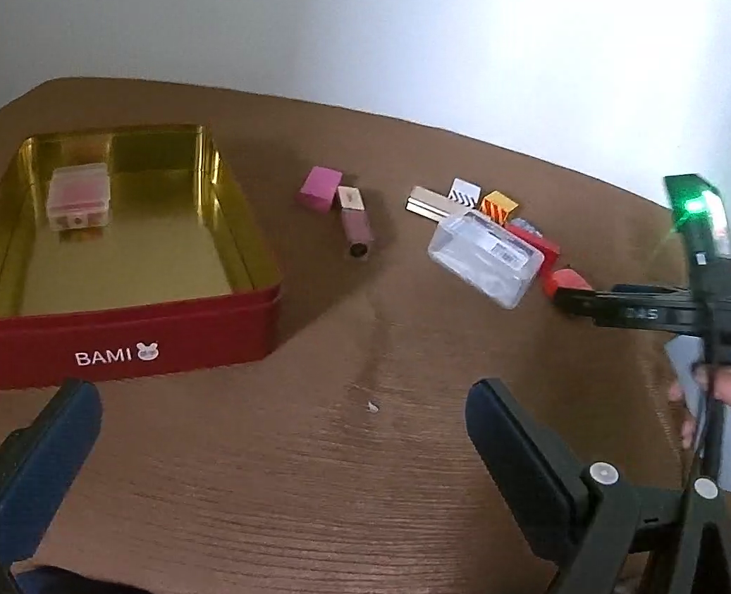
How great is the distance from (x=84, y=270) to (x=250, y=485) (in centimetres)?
20.9

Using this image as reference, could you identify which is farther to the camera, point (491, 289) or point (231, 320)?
point (491, 289)

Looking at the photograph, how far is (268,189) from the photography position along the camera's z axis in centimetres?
42.5

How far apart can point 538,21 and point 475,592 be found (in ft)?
2.224

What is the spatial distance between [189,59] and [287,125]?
0.729ft

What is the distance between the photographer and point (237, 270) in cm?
31.4

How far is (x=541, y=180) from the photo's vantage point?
615mm

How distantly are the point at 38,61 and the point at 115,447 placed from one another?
731mm

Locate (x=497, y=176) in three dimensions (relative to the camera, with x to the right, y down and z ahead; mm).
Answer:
(189, -162, 577)

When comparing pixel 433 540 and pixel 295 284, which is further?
pixel 295 284

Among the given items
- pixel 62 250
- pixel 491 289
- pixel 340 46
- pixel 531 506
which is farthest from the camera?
pixel 340 46

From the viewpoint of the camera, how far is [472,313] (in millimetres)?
365

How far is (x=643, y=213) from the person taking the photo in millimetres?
675

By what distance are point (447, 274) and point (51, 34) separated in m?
0.733

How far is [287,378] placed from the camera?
270 mm

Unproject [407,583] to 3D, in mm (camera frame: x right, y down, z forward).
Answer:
(29, 150, 194)

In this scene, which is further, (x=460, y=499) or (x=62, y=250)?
(x=62, y=250)

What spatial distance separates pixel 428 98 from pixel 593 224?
31.3 centimetres

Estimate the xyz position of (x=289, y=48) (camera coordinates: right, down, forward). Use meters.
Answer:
(-0.104, -0.374, 0.576)

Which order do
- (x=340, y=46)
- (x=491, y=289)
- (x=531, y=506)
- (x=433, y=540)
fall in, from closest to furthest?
(x=531, y=506) → (x=433, y=540) → (x=491, y=289) → (x=340, y=46)

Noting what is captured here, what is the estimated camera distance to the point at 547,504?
74 millimetres

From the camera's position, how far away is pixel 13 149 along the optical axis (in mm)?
360

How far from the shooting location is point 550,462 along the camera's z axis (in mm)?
78
